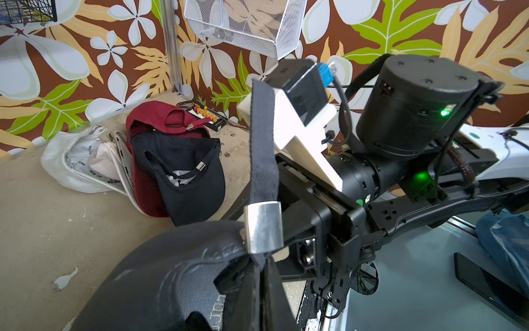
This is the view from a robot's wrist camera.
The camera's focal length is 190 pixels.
The maximum extent of the black strap is roughly 5.4cm.
The distance from the camera to the silver buckle is 8.6cm.
The z-distance from the camera to the black strap is 8.8cm.
distance from the black strap seen at (262,143) to the silver buckle seen at (263,226) is roughly 3.6cm
